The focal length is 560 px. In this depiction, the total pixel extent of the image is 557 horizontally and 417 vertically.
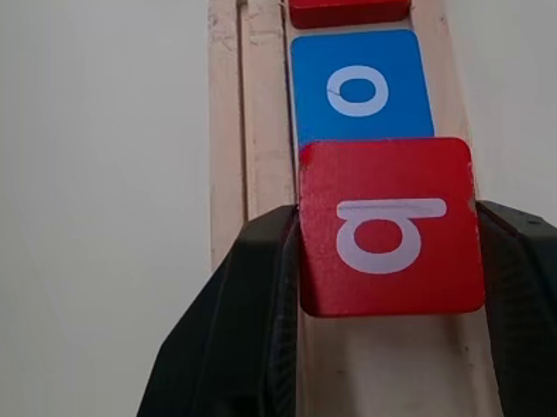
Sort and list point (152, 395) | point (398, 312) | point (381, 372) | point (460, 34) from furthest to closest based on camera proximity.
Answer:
point (460, 34) > point (381, 372) > point (398, 312) > point (152, 395)

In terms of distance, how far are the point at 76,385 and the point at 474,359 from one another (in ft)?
0.261

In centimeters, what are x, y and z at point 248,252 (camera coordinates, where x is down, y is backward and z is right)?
(0.6, -8.3, -0.4)

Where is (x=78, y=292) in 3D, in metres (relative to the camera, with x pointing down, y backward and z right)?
(0.018, -0.123, -0.042)

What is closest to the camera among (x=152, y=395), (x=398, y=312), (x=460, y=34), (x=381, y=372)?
(x=152, y=395)

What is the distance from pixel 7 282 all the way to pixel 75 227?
18 mm

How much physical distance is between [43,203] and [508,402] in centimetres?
10.4

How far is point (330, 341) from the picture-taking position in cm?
11.1

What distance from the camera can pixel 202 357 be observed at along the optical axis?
2.58 inches

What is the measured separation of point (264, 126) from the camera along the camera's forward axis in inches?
4.87

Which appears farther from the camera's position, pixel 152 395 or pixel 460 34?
pixel 460 34

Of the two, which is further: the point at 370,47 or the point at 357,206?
the point at 370,47

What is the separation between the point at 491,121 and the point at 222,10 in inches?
2.75

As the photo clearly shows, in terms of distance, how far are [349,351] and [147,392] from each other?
55mm

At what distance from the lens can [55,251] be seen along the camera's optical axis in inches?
4.97

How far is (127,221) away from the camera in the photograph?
0.415 ft

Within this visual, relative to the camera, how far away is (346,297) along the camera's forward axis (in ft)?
0.288

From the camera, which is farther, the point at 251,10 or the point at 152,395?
the point at 251,10

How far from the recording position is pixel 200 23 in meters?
0.140

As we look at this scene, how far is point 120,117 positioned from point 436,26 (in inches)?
3.09

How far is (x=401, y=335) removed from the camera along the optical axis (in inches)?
4.33

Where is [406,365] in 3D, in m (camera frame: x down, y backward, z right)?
(0.031, -0.108, 0.025)

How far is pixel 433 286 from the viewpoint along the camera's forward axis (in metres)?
0.087
